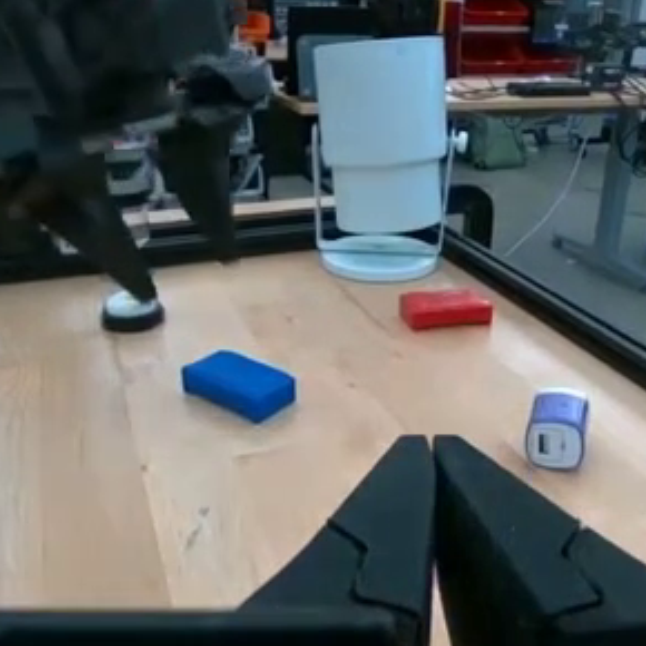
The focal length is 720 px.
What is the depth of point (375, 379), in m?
0.46
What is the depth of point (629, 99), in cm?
249.2
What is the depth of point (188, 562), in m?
0.31
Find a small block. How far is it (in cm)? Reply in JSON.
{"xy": [228, 379], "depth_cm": 42.0}
